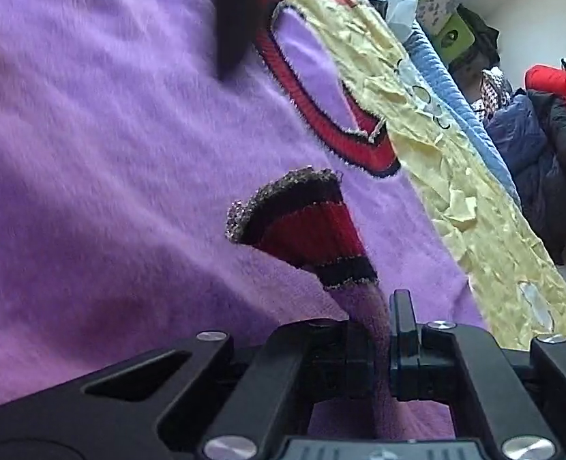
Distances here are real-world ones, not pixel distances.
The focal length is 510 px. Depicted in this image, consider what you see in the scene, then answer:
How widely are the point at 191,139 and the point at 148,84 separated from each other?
0.029m

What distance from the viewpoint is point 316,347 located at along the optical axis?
10.0cm

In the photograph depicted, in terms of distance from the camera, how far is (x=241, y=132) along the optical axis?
230 millimetres

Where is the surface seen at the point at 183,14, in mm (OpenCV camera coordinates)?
(-56, -110, 246)

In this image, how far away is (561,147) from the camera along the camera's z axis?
126.7 centimetres

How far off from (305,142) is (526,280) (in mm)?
323

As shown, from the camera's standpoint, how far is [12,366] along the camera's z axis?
0.323ft

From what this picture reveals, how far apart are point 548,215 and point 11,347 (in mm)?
1453

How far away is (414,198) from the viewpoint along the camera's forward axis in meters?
0.341

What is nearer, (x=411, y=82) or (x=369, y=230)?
(x=369, y=230)

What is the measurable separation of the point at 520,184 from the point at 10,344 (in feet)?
4.720

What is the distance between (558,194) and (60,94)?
140.1 centimetres

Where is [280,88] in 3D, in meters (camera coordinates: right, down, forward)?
(-0.003, -0.080, 0.282)

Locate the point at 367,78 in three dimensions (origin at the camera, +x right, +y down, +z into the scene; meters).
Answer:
(0.078, -0.145, 0.466)

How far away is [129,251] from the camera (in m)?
0.143

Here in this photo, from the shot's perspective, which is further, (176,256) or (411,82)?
(411,82)

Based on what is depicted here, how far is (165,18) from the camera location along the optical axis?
0.763 feet

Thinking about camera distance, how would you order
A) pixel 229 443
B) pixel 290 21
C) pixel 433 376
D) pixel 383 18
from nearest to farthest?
pixel 229 443 < pixel 433 376 < pixel 290 21 < pixel 383 18

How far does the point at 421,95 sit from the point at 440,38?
5.886ft

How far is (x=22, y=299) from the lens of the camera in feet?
0.367

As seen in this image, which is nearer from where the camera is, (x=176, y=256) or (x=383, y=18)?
(x=176, y=256)

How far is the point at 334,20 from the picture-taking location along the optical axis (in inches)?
18.85

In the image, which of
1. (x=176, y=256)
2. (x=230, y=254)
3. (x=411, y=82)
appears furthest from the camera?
(x=411, y=82)
